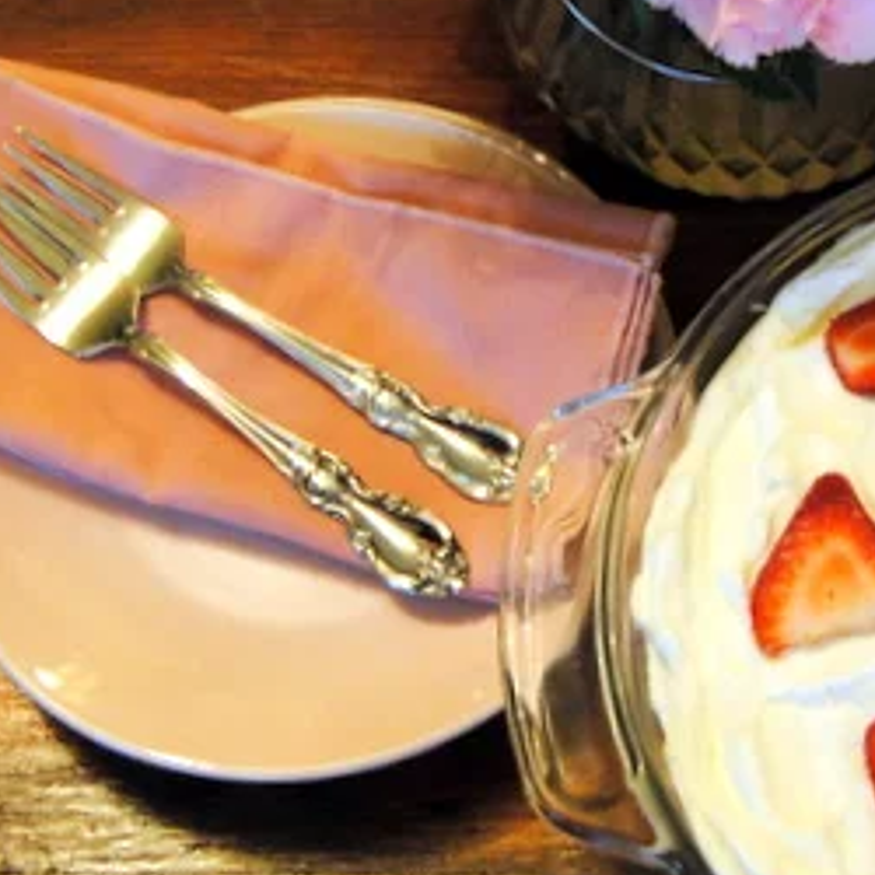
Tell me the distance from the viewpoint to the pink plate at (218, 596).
65.2 cm
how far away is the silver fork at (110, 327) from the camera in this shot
66.5 cm
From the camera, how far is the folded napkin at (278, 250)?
67.6 cm
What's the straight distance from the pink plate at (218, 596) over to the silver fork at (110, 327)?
7.4 cm
